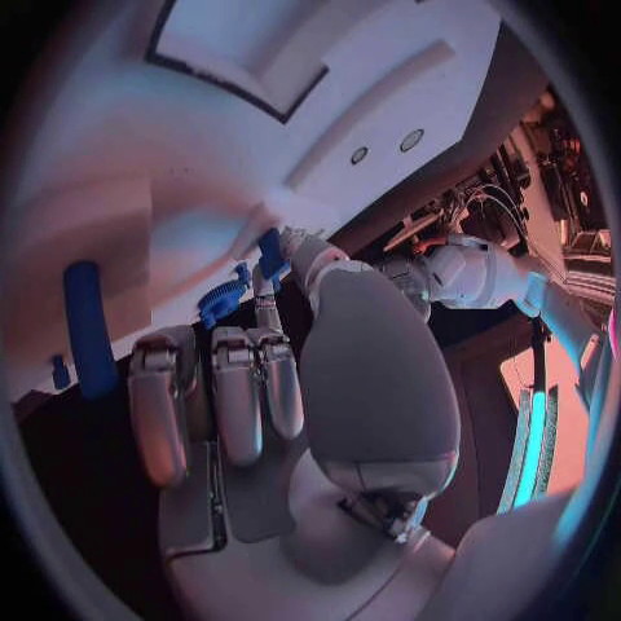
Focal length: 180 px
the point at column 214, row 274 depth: 0.145m
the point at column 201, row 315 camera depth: 0.206m
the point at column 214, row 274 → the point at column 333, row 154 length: 0.125m
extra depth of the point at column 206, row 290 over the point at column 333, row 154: 0.086m
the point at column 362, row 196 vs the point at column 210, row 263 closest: the point at column 210, row 263
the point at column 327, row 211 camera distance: 0.153m
